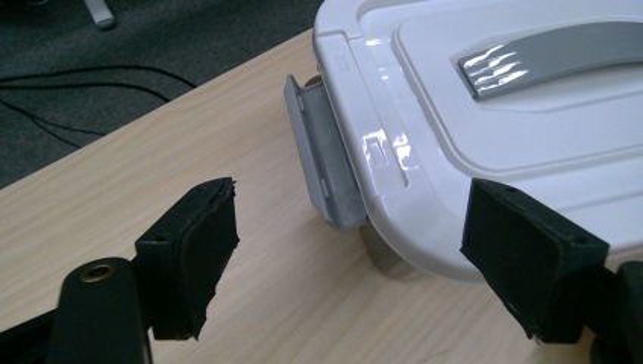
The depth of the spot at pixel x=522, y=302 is 7.5 cm.
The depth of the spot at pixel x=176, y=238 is 6.6 cm.
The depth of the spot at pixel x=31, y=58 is 121.3 cm.
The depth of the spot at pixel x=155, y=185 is 27.3 cm.
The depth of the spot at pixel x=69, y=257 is 24.5 cm.
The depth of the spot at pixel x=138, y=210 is 26.3 cm.
